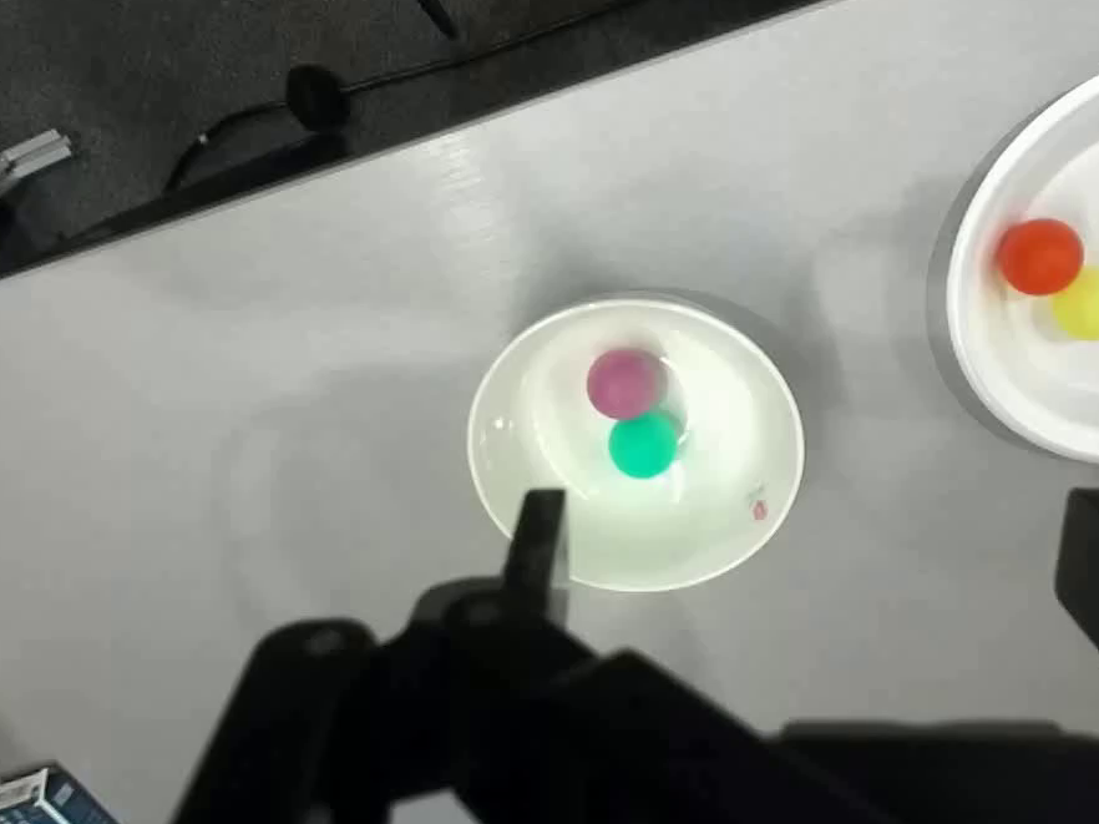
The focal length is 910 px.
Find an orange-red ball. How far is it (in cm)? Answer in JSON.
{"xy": [1036, 258], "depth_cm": 46.3}
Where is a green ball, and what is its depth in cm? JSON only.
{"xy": [643, 441], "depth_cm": 51.9}
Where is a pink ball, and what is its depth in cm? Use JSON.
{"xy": [626, 370], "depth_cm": 50.8}
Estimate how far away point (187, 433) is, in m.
0.59
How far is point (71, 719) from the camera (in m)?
0.71
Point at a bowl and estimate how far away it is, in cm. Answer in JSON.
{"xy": [664, 529], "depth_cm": 55.0}
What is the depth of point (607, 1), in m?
1.22
